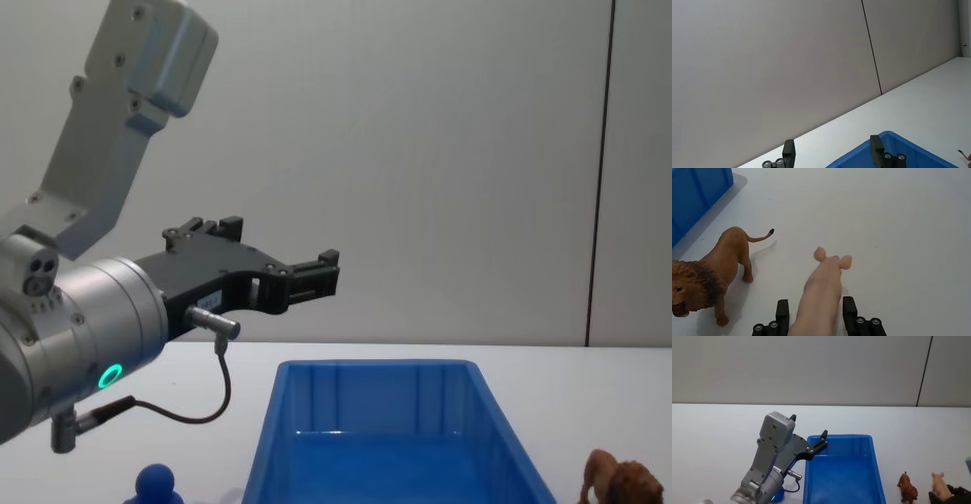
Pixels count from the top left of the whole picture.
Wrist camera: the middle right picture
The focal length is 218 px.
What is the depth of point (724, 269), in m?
0.154
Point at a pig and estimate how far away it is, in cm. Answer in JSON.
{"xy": [822, 289], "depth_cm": 15.8}
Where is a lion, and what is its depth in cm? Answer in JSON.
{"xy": [712, 273], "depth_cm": 13.8}
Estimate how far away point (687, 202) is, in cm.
21.2
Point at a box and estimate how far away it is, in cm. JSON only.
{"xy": [684, 173], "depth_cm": 19.6}
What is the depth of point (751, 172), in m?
0.306
